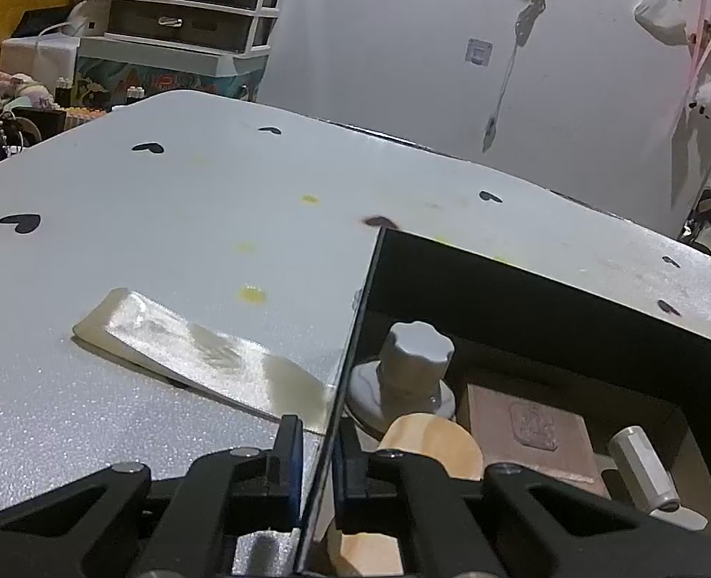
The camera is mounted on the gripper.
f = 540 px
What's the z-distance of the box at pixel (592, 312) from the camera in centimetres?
About 23.9 cm
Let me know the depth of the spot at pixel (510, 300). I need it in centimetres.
About 24.2 cm
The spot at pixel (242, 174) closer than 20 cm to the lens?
No
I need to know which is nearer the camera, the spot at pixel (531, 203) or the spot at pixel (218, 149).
The spot at pixel (218, 149)
